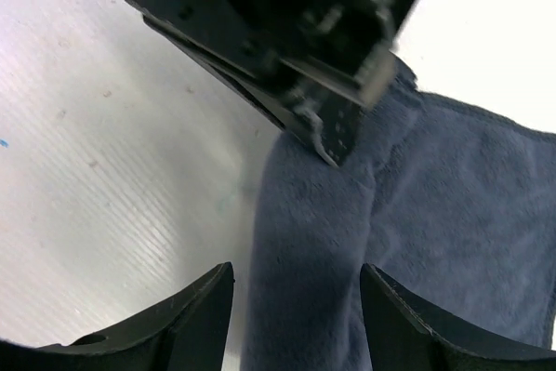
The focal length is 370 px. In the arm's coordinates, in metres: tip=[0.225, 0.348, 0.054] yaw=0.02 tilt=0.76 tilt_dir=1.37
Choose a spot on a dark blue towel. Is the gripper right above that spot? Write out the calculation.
Dark blue towel: at (464, 202)
Going straight down, the gripper lands at: (296, 272)
Gap right in the picture ≈ 0.100 m
Gap up in the picture ≈ 0.026 m
Picture right, in the arm's axes = (cos(yaw), sin(yaw)) = (cos(0.02), sin(0.02)) = (1.000, 0.020)
Picture up, in the arm's axes = (-sin(yaw), cos(yaw)) = (-0.020, 1.000)
Move = gap right · picture right + gap up · picture up = 0.100 · (1.000, 0.020) + 0.026 · (-0.020, 1.000) = (0.099, 0.028) m
Goal = tip + move = (0.225, 0.348) + (0.099, 0.028) = (0.324, 0.376) m
Distance to move = √(0.099² + 0.028²) = 0.103 m
Lined up (within 0.02 m)? 0.103 ≥ 0.02, so no
